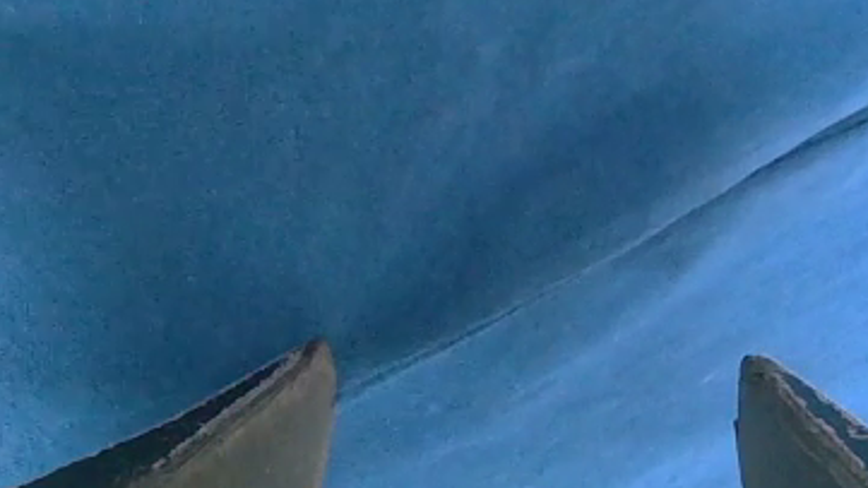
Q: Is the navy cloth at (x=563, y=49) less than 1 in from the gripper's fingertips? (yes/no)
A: no
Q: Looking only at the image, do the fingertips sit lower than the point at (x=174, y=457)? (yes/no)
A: no
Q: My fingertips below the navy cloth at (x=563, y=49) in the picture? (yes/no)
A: yes
